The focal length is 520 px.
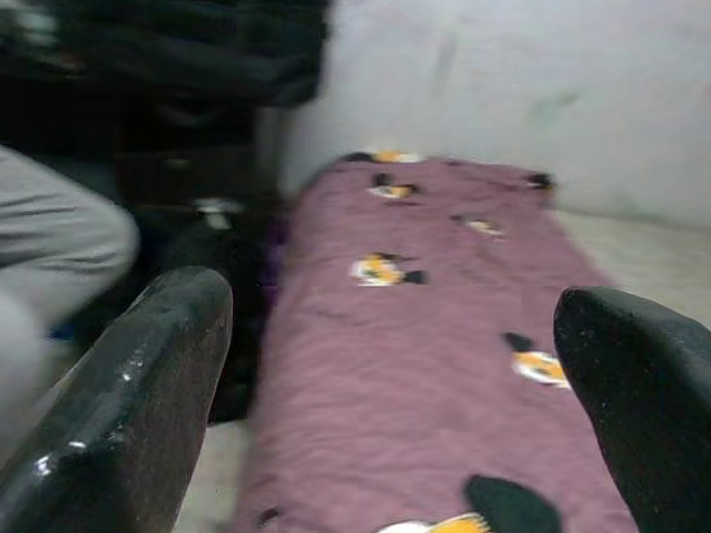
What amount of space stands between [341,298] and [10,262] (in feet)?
1.599

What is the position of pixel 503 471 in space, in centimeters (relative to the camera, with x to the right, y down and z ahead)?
(15.6, 21.7, 54.2)

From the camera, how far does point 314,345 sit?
2.348 feet

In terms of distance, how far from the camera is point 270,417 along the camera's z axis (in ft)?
1.988

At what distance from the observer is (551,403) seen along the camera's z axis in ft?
2.146

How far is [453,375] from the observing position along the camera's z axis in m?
0.683

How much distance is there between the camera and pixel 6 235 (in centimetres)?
73.9

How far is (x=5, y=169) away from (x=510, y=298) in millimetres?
815

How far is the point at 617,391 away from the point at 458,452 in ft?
1.698

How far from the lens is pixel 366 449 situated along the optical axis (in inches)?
21.56

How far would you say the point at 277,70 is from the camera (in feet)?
3.205

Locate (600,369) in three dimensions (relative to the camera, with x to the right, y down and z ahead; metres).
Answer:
(0.042, 0.017, 0.086)

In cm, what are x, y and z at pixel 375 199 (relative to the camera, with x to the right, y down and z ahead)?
(4.6, -15.2, 117.1)

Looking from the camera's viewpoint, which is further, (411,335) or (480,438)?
(411,335)

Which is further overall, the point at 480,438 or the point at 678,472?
the point at 480,438

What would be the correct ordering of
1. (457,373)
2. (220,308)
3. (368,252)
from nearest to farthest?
(220,308)
(457,373)
(368,252)

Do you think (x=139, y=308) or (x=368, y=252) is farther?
(x=368, y=252)

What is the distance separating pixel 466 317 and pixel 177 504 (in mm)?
770

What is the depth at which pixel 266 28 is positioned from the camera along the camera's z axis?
3.161 feet

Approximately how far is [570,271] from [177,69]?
85.0cm

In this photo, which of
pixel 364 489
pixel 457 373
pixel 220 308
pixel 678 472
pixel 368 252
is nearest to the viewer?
pixel 678 472

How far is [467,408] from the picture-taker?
62.7 centimetres

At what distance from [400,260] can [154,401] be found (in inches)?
35.01
